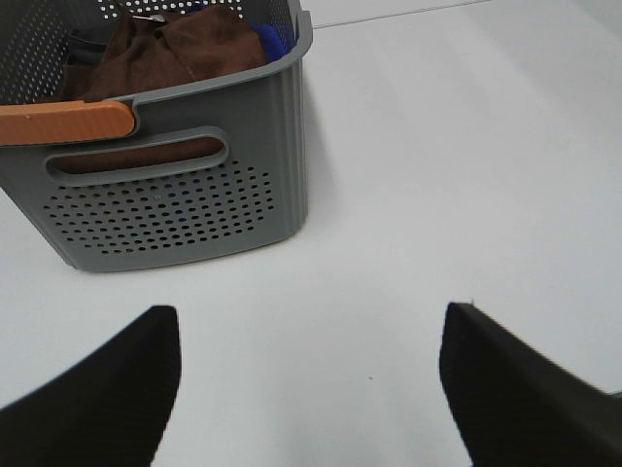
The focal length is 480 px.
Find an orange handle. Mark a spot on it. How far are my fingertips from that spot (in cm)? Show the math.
Where the fingertips would meet: pixel (308, 338), depth ~ 12.1 cm
Orange handle: pixel (64, 122), depth ~ 28.5 cm
Forward = object depth - fingertip depth = 28.5 - 12.1 = 16.4 cm
Right of the fingertips ~ -14.4 cm
Down from the fingertips ~ -8.5 cm
Total distance = sqrt(forward**2 + right**2 + down**2) = sqrt(16.4**2 + (-14.4)**2 + (-8.5)**2) = 23.4 cm
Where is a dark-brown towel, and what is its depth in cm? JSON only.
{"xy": [165, 54], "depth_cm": 45.3}
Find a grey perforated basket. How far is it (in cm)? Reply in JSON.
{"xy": [186, 208], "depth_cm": 37.5}
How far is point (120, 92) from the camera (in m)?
0.442
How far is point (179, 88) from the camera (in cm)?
29.0
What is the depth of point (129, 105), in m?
0.286
